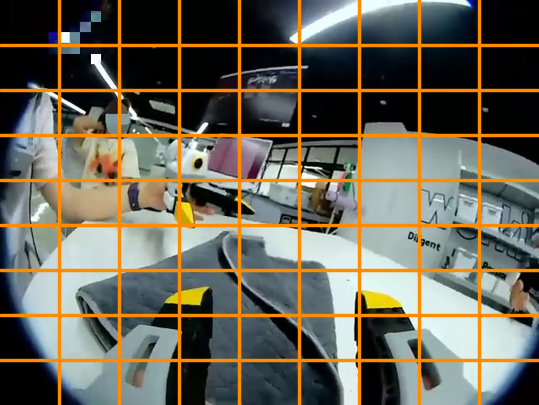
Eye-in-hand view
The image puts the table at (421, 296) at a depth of 0.37 m.
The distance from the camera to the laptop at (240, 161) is 0.85 m.
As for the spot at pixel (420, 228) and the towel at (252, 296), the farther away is the spot at pixel (420, 228).
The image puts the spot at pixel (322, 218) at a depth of 2.72 m.
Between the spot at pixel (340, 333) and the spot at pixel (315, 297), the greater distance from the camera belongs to the spot at pixel (315, 297).
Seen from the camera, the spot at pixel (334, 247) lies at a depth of 0.74 m.
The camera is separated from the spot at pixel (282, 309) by 0.18 m.
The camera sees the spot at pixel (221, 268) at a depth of 0.24 m.
